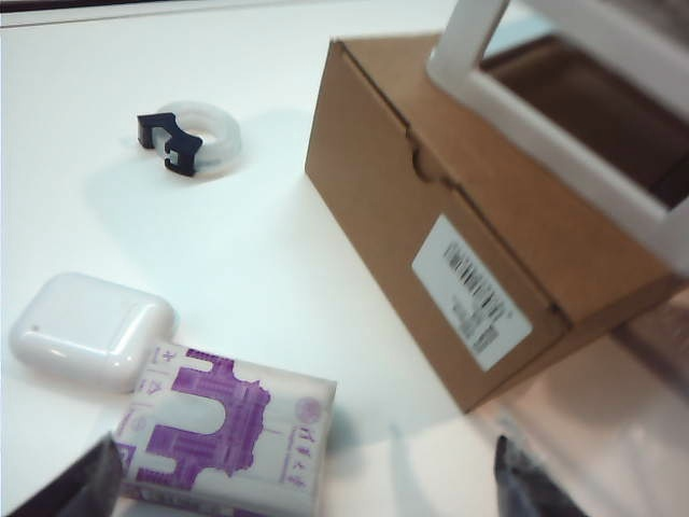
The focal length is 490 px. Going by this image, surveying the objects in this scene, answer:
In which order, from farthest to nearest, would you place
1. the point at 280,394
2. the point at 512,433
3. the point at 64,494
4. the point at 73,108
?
the point at 73,108 > the point at 512,433 > the point at 280,394 > the point at 64,494

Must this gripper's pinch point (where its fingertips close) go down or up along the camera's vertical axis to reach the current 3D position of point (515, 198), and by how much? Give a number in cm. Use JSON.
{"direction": "up", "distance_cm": 6.2}

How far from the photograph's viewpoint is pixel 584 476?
22.4 centimetres

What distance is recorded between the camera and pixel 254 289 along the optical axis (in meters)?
0.242

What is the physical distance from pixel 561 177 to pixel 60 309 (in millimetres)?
211

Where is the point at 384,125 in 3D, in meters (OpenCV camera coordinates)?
(0.014, -0.060, 0.217)

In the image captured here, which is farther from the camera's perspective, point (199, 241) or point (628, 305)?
point (199, 241)

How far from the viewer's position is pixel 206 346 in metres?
0.219

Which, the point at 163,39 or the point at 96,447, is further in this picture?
the point at 163,39

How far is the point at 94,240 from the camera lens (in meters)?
0.237

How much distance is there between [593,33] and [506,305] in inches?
4.26

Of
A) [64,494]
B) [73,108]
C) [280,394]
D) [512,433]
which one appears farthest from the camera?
[73,108]

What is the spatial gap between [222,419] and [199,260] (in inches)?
3.74

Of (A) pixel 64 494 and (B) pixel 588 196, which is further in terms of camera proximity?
(B) pixel 588 196

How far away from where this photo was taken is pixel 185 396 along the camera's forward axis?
17.6cm

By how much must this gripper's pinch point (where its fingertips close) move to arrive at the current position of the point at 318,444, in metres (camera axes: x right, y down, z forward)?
(-0.004, 0.029, 0.084)

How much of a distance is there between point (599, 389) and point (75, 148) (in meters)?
0.307

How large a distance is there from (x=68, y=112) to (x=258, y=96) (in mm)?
114

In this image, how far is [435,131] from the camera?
20.7cm

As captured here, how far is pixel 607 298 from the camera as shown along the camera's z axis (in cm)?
17.2

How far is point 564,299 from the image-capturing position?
0.550 ft

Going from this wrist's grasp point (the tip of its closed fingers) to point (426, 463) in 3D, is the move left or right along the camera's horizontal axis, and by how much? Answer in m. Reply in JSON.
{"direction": "right", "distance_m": 0.041}

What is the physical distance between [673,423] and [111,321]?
27.4 centimetres

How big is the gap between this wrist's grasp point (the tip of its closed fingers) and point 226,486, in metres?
0.086

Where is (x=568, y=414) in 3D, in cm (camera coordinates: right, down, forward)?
(10.6, 7.6, 24.2)

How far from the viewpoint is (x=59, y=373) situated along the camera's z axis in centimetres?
19.1

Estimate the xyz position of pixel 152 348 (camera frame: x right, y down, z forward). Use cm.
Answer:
(-8.0, 3.5, 19.4)
